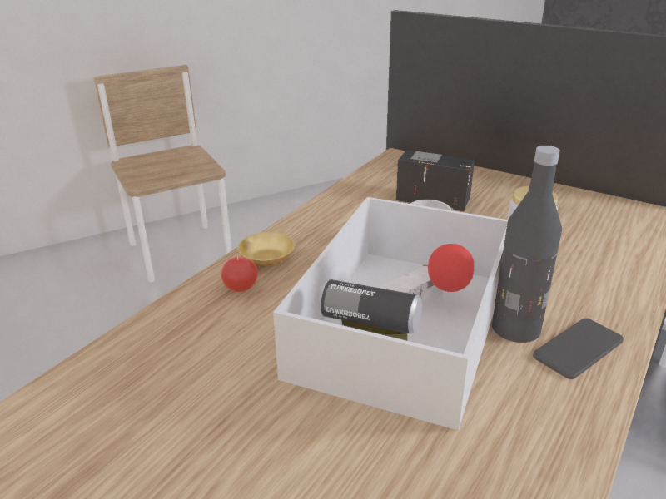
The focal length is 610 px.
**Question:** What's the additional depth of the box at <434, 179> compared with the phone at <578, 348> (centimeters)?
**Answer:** 39.8 cm

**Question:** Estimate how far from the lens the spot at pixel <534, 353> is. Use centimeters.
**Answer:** 91.0 cm

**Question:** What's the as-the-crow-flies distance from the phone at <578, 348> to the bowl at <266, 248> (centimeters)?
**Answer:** 58.5 cm

